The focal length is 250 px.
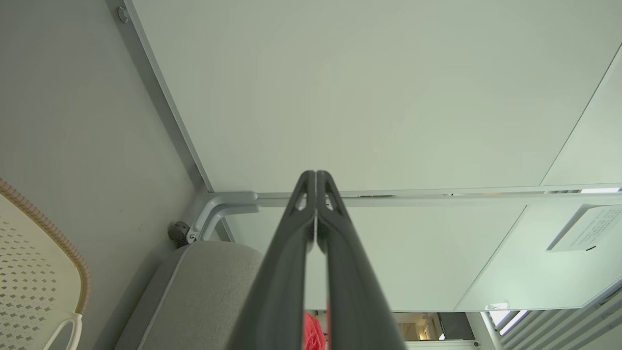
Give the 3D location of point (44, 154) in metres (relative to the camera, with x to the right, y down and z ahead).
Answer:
(-0.456, -0.034, 0.401)

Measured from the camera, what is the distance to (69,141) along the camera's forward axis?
17.59 inches

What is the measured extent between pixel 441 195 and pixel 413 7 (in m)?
0.576

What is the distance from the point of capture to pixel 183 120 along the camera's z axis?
0.692 meters

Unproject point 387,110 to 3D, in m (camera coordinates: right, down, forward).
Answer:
(0.203, -0.169, 0.655)

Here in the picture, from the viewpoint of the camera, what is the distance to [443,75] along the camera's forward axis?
23.10 inches

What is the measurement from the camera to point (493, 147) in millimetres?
705

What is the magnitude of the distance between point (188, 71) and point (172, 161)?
30.4 centimetres

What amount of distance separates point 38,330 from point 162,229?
437 mm

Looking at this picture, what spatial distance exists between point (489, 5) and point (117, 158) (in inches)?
34.23

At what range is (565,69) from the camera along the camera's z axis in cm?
54.5

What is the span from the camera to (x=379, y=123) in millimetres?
682

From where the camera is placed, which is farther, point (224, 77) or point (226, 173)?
point (226, 173)

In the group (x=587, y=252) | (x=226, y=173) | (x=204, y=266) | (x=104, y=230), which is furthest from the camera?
(x=587, y=252)

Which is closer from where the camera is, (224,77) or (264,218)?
(224,77)

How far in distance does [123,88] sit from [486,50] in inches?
33.29

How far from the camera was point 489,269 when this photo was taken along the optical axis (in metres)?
1.080

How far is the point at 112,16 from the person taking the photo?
0.538 meters

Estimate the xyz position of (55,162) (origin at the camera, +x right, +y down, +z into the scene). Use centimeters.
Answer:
(-45.5, -2.2, 42.2)

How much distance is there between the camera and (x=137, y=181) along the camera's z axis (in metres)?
0.622

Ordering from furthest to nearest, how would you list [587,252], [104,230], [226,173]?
[587,252], [226,173], [104,230]

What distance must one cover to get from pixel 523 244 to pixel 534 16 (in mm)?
839
